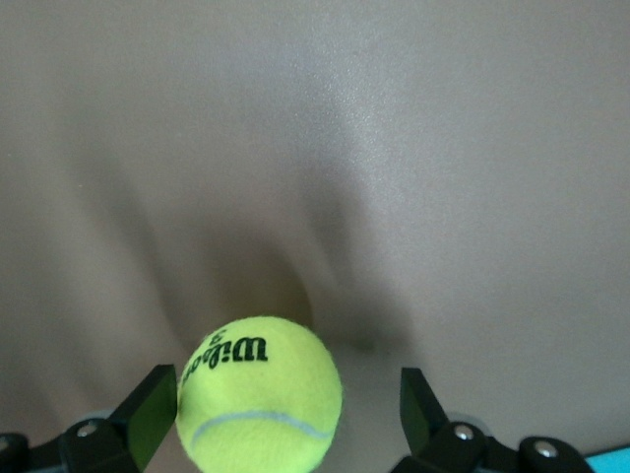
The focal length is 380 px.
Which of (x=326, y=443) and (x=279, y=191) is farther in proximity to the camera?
(x=279, y=191)

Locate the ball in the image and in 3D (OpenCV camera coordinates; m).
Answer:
(260, 392), at (-0.020, 0.054, 0.133)

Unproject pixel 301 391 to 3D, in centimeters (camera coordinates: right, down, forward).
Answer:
(-0.6, 5.6, 13.8)

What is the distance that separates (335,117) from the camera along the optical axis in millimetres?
171

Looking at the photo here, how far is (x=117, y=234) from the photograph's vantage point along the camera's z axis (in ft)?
0.585

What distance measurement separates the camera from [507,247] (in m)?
0.182

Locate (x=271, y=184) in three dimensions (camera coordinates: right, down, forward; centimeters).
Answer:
(-2.1, -2.4, 17.5)

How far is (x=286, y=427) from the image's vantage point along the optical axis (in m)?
0.132

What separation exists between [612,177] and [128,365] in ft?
0.822

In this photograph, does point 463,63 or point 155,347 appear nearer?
point 463,63

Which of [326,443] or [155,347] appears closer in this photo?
[326,443]

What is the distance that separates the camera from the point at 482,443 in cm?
10.0

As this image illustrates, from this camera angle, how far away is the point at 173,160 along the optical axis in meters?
0.173

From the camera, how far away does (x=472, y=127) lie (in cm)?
17.2

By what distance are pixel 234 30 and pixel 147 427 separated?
0.158 m

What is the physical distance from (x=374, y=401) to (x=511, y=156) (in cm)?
13.7

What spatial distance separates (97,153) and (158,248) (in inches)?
2.00

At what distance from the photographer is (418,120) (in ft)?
0.562
